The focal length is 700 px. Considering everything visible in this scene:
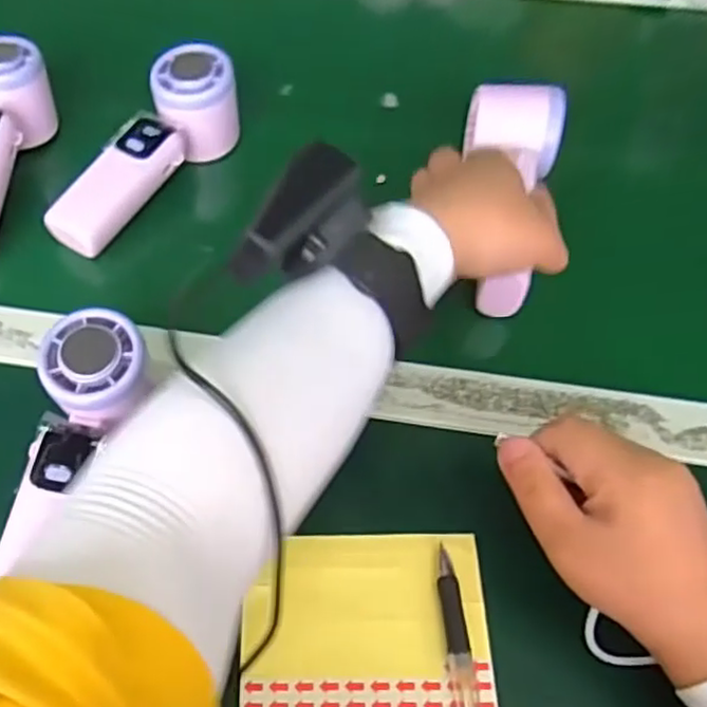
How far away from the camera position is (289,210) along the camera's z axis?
11.78 inches

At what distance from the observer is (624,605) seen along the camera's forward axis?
29.5 centimetres

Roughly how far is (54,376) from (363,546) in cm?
18.2

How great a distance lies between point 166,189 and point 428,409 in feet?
0.815

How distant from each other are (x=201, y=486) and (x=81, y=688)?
0.285 feet

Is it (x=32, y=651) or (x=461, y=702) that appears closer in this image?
(x=32, y=651)

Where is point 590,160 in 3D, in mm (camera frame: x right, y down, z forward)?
(287, -230, 968)

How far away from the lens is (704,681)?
28.2 cm

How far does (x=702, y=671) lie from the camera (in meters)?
0.283

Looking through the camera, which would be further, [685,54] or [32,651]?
[685,54]

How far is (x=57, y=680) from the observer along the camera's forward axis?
158 mm

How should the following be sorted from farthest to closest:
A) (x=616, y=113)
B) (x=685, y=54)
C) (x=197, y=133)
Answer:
(x=616, y=113), (x=685, y=54), (x=197, y=133)

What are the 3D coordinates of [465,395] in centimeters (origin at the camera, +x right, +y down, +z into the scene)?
(6.3, 2.7, 41.8)

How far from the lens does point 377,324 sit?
315 mm

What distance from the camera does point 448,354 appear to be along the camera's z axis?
0.483 meters

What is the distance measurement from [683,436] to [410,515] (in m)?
0.175

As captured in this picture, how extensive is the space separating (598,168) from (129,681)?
0.911 meters

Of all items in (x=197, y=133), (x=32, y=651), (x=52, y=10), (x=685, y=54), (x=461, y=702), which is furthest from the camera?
(x=685, y=54)

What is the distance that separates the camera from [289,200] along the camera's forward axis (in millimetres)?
302

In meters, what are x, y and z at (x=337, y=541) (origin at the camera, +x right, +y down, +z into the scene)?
(-0.009, 0.099, 0.354)

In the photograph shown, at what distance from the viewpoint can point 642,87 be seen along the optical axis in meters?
0.893

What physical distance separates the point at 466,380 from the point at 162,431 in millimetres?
224

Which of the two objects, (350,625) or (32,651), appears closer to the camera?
(32,651)
